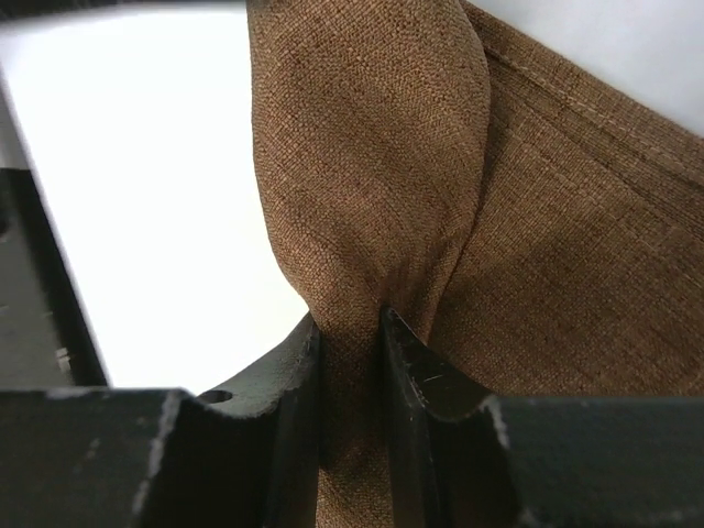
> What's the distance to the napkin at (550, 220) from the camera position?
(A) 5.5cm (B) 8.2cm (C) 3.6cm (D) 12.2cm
D
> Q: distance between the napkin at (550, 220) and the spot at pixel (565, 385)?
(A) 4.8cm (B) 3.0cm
A
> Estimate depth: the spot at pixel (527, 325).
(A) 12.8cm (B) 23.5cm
A
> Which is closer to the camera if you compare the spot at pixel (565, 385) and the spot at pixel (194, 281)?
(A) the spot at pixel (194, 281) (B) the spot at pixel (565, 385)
B
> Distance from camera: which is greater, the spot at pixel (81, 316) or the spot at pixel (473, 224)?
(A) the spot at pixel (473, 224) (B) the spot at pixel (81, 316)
B
